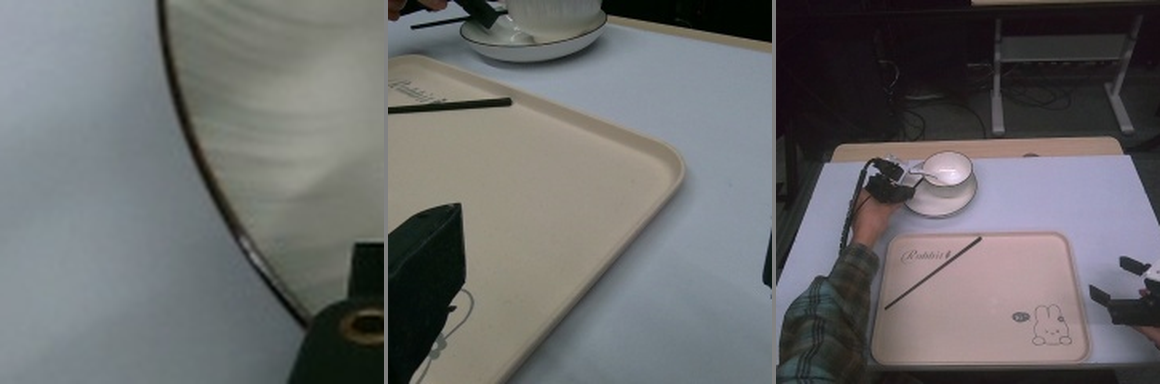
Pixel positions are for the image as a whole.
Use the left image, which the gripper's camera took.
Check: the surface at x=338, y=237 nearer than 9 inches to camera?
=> Yes
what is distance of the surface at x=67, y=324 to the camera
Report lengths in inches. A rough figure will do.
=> Maybe 6 inches.
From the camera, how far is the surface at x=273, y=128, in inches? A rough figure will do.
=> That's 5 inches.
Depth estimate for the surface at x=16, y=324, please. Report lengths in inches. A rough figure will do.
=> Roughly 6 inches from the viewpoint.
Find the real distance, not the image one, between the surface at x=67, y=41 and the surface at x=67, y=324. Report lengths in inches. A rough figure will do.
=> I get 2 inches.
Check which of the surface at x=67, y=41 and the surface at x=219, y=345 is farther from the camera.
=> Farther: the surface at x=67, y=41
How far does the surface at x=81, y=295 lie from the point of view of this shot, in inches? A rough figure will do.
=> Somewhere near 6 inches.
